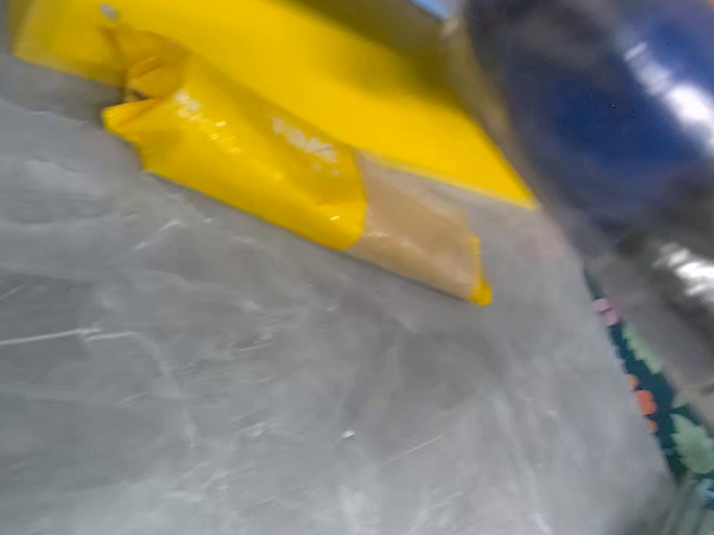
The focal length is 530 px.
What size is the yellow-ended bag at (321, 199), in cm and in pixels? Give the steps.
Physical size ≈ 29.3 cm
Edges: (125, 84), (490, 299)
Size in the image = √((490 − 125)² + (299 − 84)²) = 424 px
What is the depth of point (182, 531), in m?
0.238
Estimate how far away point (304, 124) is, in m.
0.350
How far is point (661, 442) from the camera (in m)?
0.715
